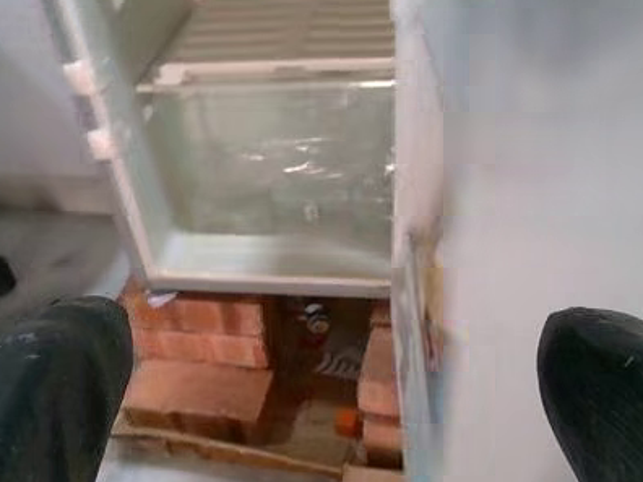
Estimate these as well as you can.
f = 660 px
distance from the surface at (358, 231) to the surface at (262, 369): 24.9 cm
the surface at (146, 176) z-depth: 84.1 cm
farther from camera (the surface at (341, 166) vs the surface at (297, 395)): The surface at (297, 395)
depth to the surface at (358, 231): 89.3 cm
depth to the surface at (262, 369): 94.9 cm
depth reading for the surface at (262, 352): 93.2 cm
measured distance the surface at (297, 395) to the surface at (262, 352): 10.3 cm
